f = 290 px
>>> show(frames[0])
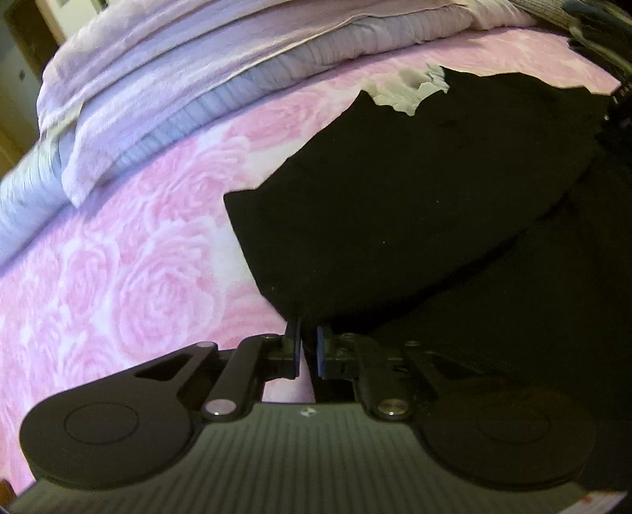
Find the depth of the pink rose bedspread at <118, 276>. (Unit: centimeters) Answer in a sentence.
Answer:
It's 27.0 cm away.
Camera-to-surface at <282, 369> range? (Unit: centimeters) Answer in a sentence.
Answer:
It's roughly 10.2 cm from the lens.
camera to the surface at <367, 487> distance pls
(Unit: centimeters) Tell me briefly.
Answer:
Close to 3.9 cm.
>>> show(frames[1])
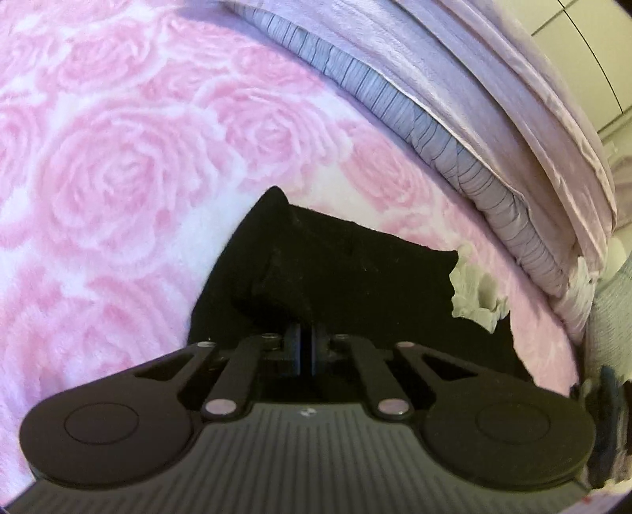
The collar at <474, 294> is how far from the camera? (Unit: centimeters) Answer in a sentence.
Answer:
The camera is 28.9 cm from the collar at <474, 294>.
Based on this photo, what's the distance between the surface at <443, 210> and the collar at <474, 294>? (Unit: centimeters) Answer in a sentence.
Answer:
It comes to 11.7 cm.
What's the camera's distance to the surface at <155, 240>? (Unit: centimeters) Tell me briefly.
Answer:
Depth: 15.5 cm.
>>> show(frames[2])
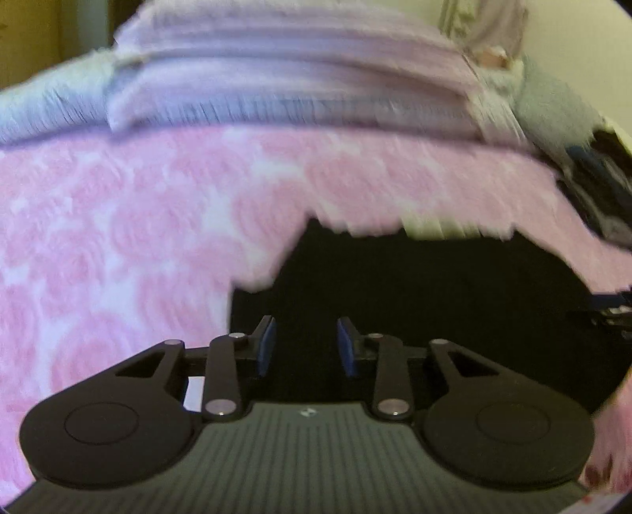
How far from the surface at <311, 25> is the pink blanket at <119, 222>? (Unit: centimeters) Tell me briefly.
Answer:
Roughly 45.0 cm in a straight line.
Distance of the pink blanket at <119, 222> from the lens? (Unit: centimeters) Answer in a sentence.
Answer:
It's roughly 30.5 cm from the lens.
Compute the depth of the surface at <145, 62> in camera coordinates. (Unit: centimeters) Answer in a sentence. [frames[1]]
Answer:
I'd say 19.7 cm.
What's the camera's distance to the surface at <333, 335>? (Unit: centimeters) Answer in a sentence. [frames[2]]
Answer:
It's roughly 22.2 cm from the lens.
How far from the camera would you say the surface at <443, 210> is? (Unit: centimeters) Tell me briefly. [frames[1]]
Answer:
Approximately 34.6 cm.
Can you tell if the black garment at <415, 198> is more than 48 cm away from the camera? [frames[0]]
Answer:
no
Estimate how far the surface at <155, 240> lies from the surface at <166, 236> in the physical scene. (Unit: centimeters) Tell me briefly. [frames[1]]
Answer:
Roughly 0.8 cm.
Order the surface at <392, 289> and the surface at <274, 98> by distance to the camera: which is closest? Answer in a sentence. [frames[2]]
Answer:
The nearer one is the surface at <392, 289>.
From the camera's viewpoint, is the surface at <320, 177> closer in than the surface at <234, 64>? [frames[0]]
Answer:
yes
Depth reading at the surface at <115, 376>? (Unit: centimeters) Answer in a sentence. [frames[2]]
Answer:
The surface at <115, 376> sits about 6.4 cm away.
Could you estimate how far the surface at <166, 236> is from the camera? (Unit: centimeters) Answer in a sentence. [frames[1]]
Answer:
The surface at <166, 236> sits about 16.0 cm away.
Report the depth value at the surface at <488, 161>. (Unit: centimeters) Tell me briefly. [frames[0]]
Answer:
20.2 cm.
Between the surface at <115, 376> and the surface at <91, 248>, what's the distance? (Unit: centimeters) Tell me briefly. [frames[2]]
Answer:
approx 28.6 cm
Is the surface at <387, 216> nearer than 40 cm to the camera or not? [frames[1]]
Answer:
yes
